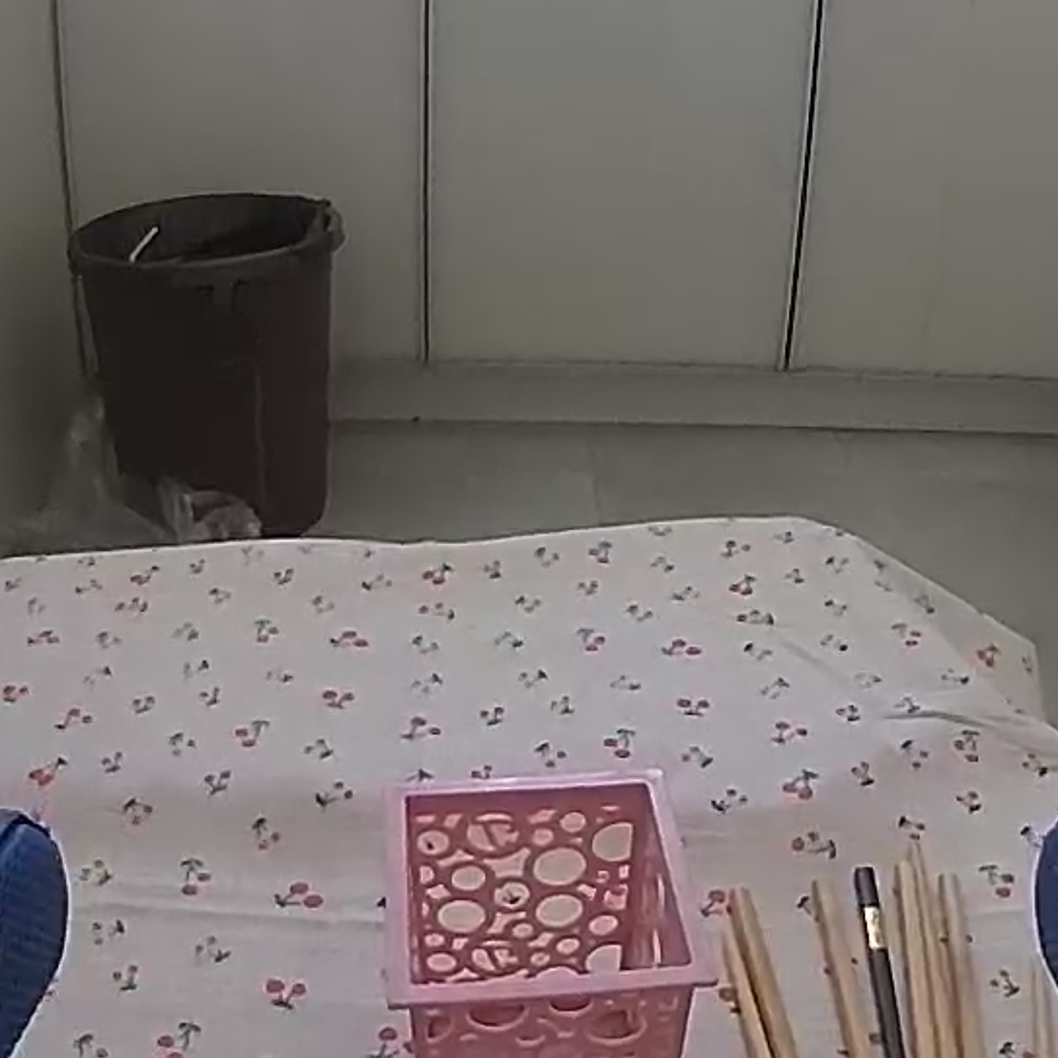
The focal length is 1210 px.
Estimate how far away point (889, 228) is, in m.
1.262
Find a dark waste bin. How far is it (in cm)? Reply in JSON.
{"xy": [205, 295], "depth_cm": 97.8}
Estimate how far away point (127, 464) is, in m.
1.070
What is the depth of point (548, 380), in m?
1.342
